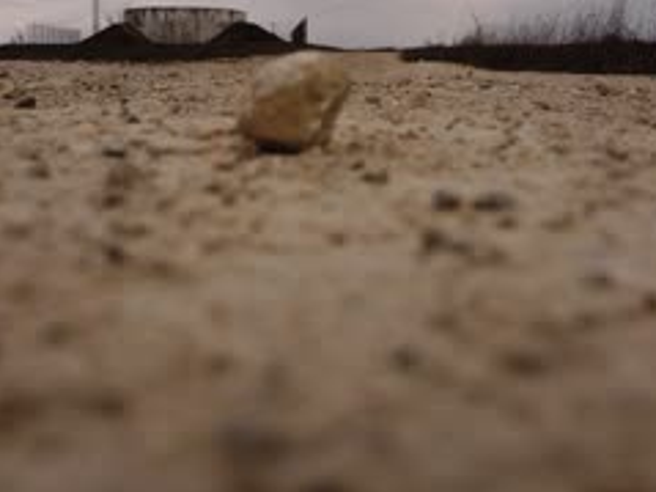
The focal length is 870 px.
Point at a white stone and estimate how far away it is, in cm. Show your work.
Position in the image: (295, 103)
Edge pixels: (251, 138), (338, 64)
Apparent size = √((338 - 251)² + (138 - 64)²) = 114 px
Actual size ≈ 4.6 cm
Depth = focal length × actual size / apparent size = 870 × 4.6 / 114 = 35.1 cm
